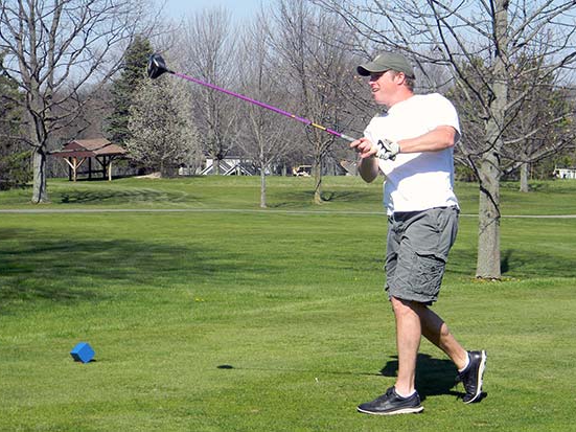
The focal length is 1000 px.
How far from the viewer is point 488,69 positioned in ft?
60.1

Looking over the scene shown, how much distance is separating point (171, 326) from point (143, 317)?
3436 mm

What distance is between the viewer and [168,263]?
22825mm

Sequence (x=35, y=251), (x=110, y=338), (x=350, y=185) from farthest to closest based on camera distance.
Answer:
(x=350, y=185), (x=35, y=251), (x=110, y=338)

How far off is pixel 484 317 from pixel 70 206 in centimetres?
4286

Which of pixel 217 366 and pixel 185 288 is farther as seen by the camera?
pixel 185 288

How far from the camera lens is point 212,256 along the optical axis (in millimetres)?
24699

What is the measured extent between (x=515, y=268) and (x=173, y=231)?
12889mm

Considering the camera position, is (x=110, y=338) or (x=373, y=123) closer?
(x=373, y=123)

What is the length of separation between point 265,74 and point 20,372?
5259 centimetres

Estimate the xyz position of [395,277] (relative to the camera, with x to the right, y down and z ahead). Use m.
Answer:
(0.67, 0.38, 6.24)

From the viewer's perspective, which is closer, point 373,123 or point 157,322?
point 373,123

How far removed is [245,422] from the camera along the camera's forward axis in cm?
571

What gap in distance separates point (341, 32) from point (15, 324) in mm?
10373

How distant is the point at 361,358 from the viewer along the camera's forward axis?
313 inches

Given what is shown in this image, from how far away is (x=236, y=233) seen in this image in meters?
32.9

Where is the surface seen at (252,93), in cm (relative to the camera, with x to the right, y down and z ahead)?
(-221, -763, 6268)

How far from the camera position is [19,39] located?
51790mm

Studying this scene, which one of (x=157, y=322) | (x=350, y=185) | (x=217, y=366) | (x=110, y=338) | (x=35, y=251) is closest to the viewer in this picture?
(x=217, y=366)

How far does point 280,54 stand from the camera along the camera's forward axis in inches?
2241

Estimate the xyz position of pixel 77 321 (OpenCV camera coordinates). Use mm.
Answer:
(-2949, 1482, 14164)

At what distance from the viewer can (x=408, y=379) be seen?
612cm

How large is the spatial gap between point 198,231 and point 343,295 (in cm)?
1656
